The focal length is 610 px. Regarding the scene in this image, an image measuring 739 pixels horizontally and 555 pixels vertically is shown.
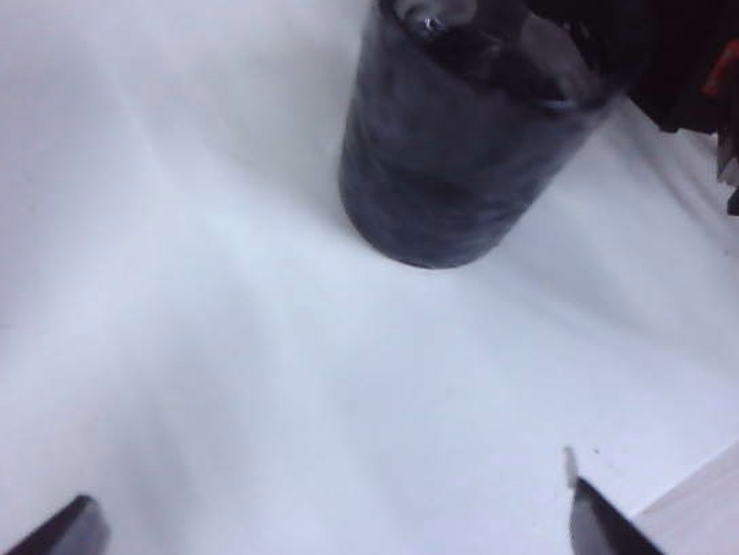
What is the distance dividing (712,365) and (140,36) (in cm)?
26.7

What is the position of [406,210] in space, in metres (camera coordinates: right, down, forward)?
(0.012, -0.022, 0.204)

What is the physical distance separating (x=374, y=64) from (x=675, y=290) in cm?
16.5

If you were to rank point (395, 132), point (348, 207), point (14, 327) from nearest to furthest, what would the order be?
point (395, 132)
point (14, 327)
point (348, 207)

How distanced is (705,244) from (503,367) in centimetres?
11.7

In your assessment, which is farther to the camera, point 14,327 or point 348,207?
point 348,207

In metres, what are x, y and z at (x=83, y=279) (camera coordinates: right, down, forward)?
(-0.095, 0.001, 0.211)

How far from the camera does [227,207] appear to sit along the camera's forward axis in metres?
0.232

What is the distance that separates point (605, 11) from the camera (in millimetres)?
188

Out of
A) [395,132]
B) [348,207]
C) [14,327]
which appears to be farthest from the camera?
[348,207]

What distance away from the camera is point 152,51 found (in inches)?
10.01

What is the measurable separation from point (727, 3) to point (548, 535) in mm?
174

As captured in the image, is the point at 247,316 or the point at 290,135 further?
the point at 290,135

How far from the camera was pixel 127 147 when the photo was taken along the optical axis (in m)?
0.234

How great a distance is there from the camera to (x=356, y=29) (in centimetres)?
28.0

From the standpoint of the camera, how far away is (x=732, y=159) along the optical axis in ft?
0.539

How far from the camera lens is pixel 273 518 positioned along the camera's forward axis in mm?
191

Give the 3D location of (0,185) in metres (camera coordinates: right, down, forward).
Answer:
(-0.128, -0.032, 0.219)

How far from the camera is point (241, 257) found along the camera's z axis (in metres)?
0.224

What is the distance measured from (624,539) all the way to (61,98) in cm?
23.8

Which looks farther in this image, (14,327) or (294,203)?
(294,203)

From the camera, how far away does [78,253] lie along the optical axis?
0.214 m
